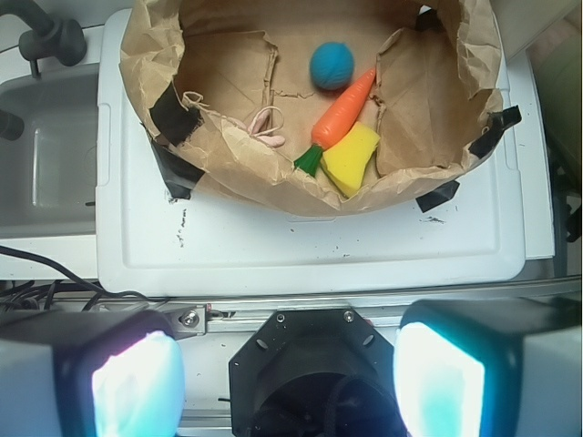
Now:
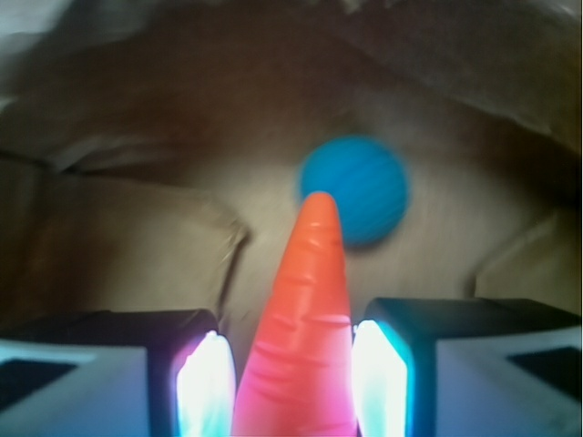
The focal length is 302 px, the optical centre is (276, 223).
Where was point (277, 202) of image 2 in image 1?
[290, 41]
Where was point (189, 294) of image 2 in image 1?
[254, 84]
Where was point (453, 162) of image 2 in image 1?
[364, 18]
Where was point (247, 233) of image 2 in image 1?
[278, 54]
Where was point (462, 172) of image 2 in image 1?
[368, 22]
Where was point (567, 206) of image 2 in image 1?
[413, 31]
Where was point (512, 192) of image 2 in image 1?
[389, 29]
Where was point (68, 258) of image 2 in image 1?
[185, 77]
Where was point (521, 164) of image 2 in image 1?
[391, 16]
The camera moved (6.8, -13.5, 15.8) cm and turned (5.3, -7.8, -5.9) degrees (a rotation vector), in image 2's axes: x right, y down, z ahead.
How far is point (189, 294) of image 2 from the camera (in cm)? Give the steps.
In image 1: (254, 84)
Lens distortion: small
With the camera's turn undone = (254, 84) rotated by (-5.3, 7.8, 5.9) degrees = (308, 117)
Shift in y = 117 − 294 = -177 px
Pixels from centre = 117 − 223 = -106 px
Depth = (focal length × move down − pixels from centre × move ahead) ÷ shift = (302 × (-13.5) − (-106) × 15.8) ÷ (-177) = (-4077 − (-1674.8)) ÷ (-177) = -2402.2 ÷ (-177) = 13.6 cm
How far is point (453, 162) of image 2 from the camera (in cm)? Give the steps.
In image 1: (364, 18)
Lens distortion: too large to triangulate
Depth ≈ 12.0 cm
